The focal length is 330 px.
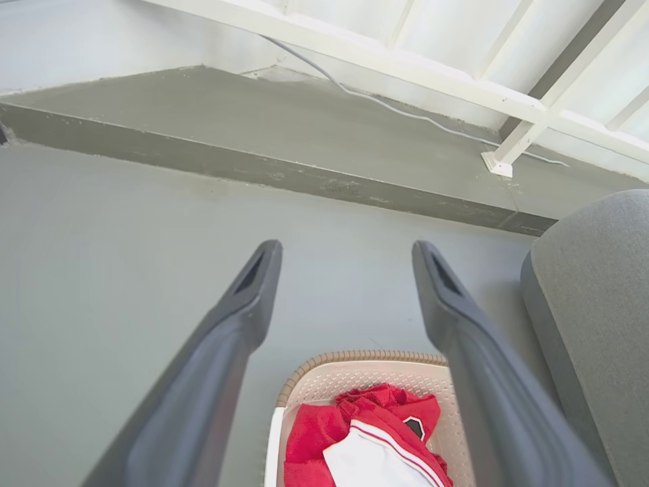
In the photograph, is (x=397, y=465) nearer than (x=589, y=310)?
Yes

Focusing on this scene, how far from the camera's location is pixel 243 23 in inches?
20.75

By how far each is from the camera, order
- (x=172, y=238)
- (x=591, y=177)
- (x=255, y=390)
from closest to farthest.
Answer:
(x=255, y=390), (x=172, y=238), (x=591, y=177)

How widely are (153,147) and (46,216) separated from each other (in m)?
0.192

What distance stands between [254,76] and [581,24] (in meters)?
0.835

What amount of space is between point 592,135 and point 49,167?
1098mm

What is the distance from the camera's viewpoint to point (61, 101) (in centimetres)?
52.1

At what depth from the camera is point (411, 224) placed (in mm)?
714

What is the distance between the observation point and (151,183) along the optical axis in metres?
0.579

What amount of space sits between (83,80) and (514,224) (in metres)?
0.938

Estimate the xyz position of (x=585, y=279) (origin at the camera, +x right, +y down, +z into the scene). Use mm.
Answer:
(405, 57, 492)

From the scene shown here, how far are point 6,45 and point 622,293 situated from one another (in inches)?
36.89

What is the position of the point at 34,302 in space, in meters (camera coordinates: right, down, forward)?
(-0.376, 0.076, 0.425)

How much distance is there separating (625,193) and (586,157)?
2.237 feet

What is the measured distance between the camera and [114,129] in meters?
0.536

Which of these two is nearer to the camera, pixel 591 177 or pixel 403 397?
pixel 403 397

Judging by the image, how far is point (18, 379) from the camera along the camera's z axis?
14.80 inches

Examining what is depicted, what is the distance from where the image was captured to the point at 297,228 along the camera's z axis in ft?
2.027

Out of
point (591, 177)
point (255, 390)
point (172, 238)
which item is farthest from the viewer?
point (591, 177)

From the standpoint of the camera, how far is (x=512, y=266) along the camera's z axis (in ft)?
2.403

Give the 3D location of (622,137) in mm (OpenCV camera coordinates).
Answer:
(714, -253, 734)

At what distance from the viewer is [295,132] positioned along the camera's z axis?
659 millimetres

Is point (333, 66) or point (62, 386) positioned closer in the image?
point (62, 386)
